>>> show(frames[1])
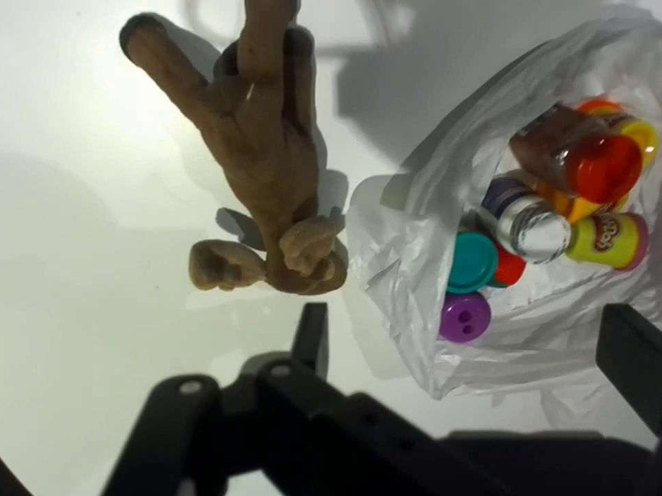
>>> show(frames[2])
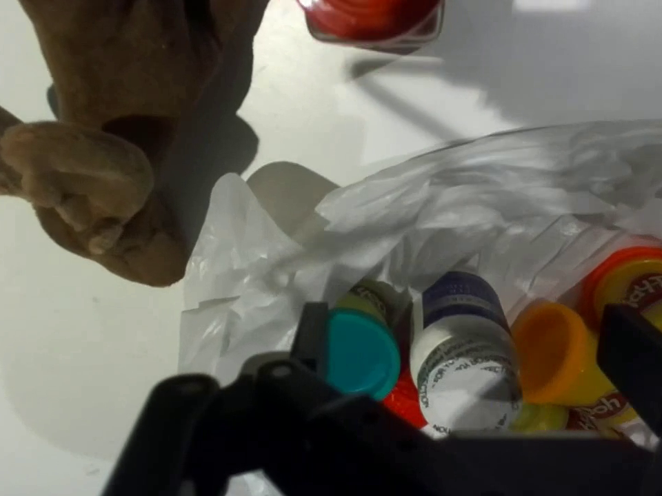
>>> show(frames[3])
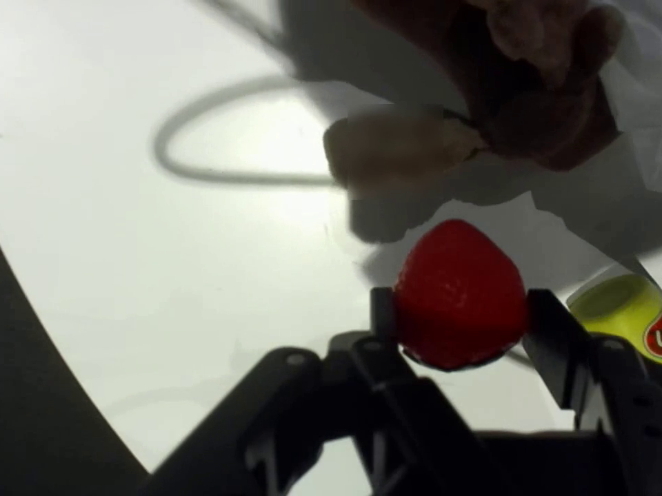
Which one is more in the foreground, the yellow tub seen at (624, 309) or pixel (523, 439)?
Looks like pixel (523, 439).
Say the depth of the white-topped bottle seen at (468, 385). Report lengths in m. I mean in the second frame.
0.188m, roughly.
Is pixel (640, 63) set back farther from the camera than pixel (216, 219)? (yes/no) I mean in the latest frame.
no
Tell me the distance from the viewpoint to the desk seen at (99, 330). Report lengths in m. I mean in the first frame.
About 0.436m from the camera.
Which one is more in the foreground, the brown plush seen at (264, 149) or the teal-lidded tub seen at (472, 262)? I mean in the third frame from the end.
Pretty sure it's the brown plush.
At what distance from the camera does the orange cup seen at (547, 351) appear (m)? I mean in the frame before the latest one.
Maybe 0.232m.
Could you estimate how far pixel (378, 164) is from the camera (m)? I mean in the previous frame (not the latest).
The camera is 0.250m from pixel (378, 164).
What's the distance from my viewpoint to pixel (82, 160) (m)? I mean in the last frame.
Around 0.246m.
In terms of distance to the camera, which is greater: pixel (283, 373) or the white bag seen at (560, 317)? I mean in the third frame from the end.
The white bag seen at (560, 317) is the more distant one.
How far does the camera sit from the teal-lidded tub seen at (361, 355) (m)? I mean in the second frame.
The teal-lidded tub seen at (361, 355) sits about 0.228m away.
